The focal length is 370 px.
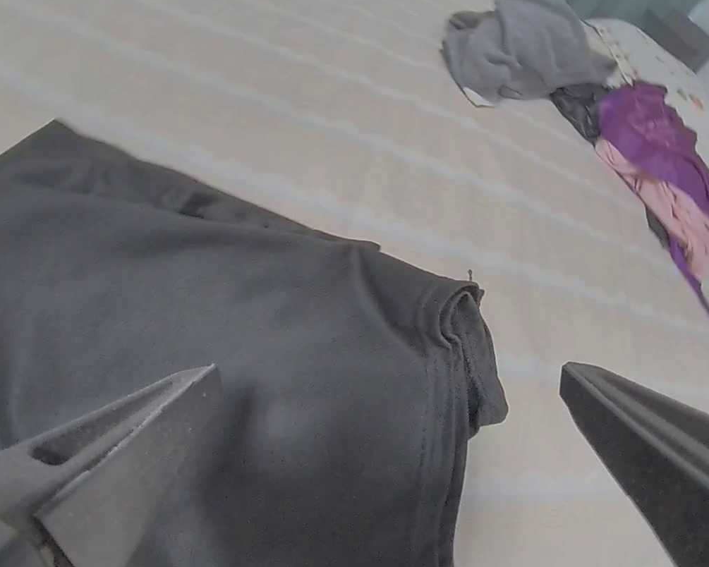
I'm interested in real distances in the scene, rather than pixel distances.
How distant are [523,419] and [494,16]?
0.436 m

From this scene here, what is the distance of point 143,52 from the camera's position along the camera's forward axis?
0.239 meters

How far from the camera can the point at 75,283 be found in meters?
0.154

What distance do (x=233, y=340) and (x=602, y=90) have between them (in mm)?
573

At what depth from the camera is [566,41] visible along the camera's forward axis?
35.4 centimetres

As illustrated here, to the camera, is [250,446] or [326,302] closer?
[250,446]

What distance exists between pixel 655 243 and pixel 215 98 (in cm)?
49.9

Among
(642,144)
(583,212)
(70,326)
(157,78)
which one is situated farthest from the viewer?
(642,144)

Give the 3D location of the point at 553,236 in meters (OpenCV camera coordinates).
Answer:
(0.178, -0.036, 0.299)

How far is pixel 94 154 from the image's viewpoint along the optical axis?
0.186 metres

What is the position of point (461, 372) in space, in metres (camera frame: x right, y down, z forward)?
(0.057, 0.050, 0.197)

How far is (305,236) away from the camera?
20.9 cm

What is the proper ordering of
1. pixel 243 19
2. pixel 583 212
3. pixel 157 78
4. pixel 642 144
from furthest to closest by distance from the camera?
pixel 642 144 → pixel 583 212 → pixel 243 19 → pixel 157 78

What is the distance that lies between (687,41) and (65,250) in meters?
1.752

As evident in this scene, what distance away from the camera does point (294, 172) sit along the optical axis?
240 mm

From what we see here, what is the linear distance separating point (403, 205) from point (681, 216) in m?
0.398

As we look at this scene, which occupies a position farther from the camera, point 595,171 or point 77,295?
point 595,171

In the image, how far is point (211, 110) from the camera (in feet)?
0.782

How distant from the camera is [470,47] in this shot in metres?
0.328

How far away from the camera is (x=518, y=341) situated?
0.240 m

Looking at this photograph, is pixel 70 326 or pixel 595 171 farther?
pixel 595 171

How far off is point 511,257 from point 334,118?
0.180 meters

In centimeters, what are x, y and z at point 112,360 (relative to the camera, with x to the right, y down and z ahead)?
(-10.3, 3.7, 14.5)
